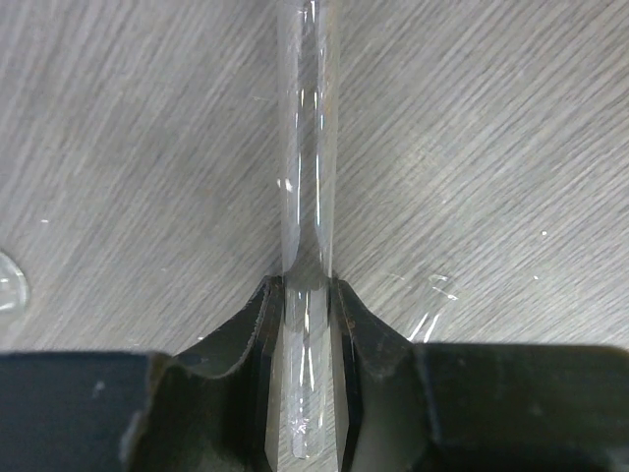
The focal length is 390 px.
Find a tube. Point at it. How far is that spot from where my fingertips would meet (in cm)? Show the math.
Where the fingertips would meet: at (306, 285), depth: about 14.9 cm
Tube: at (307, 22), depth: about 11.6 cm
Ahead = object depth - fingertip depth = 11.6 - 14.9 = -3.3 cm
Right of the fingertips: about 0.1 cm
Down from the fingertips: about -8.4 cm
Total distance = sqrt(ahead^2 + right^2 + down^2) = sqrt((-3.3)^2 + 0.1^2 + (-8.4)^2) = 9.0 cm
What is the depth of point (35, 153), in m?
0.138
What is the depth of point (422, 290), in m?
0.153
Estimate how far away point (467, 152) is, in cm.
13.0
